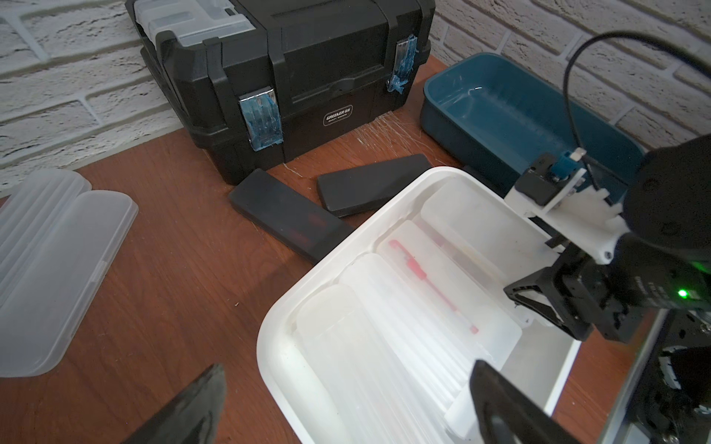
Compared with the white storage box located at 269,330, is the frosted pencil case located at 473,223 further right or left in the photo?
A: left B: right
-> B
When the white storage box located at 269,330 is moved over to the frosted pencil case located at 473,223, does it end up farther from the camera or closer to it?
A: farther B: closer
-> A
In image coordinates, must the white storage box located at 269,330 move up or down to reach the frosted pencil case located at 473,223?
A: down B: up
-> B
